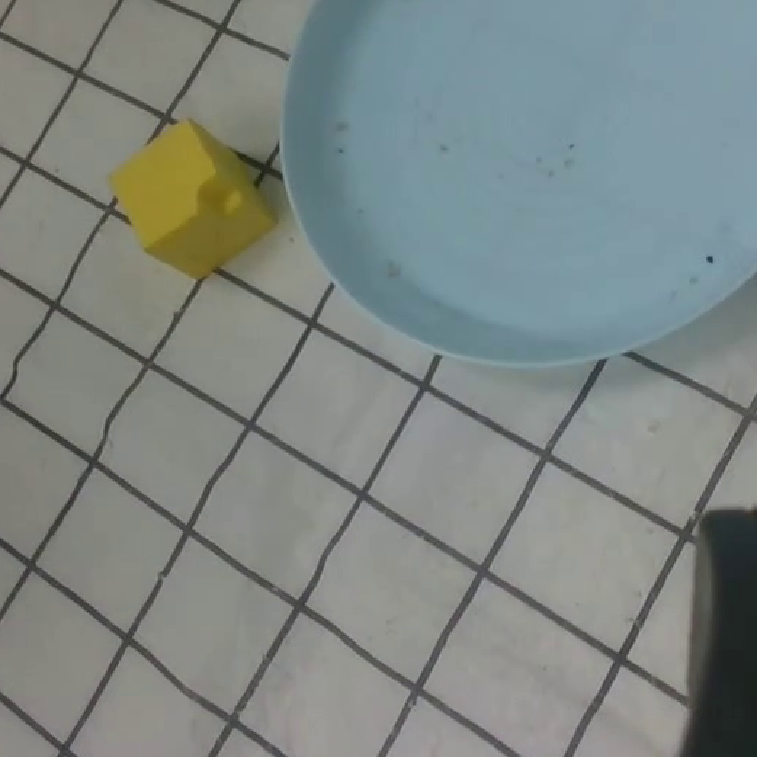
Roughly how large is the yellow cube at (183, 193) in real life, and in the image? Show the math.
Actual size: about 4.7 cm
Opposite edges: (148, 146), (232, 257)
Apparent size = sqrt((232 - 148)^2 + (257 - 146)^2) = 139 px
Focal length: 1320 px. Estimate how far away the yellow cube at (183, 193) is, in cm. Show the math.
Distance from the camera = focal length * actual size / apparent size = 1320 * 4.7 / 139 = 44.6 cm
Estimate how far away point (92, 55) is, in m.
0.512
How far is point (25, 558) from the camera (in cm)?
45.7
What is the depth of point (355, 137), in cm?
45.8
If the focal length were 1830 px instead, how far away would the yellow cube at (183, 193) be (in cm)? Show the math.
Distance from the camera = focal length * actual size / apparent size = 1830 * 4.7 / 139 = 61.9 cm
